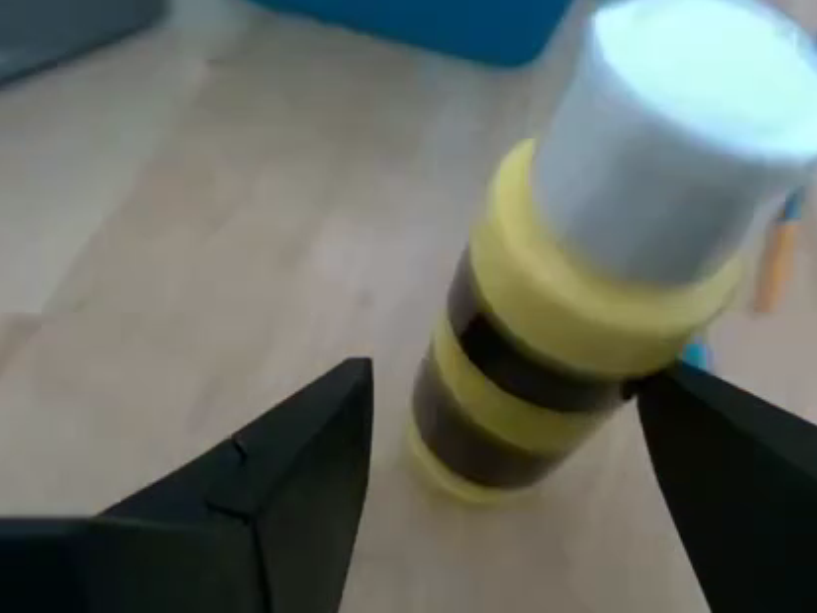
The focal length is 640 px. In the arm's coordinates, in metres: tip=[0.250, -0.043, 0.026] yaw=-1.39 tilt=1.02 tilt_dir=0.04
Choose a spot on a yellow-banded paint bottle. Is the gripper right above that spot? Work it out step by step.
Yellow-banded paint bottle: pixel (598, 329)
Where the gripper would land: (501, 376)
Error right in the image: about 0.001 m
Error up in the image: about -0.010 m (measured parallel to the ground, though from here the point appears above the landing spot)
Image right, in the arm's axes = (cos(yaw), sin(yaw)) = (cos(-1.39), sin(-1.39)) = (0.180, -0.984)
Image up, in the arm's axes = (-sin(yaw), cos(yaw)) = (0.984, 0.180)
Move = error right * image right + error up * image up = 0.001 * (0.180, -0.984) + (-0.010) * (0.984, 0.180) = (-0.010, -0.003) m
Goal = tip + move = (0.250, -0.043) + (-0.010, -0.003) = (0.240, -0.046) m
Length of the move = sqrt((-0.010)^2 + (-0.003)^2) = 0.010 m
Lined up (within 0.02 m)? 0.010 < 0.02, so yes
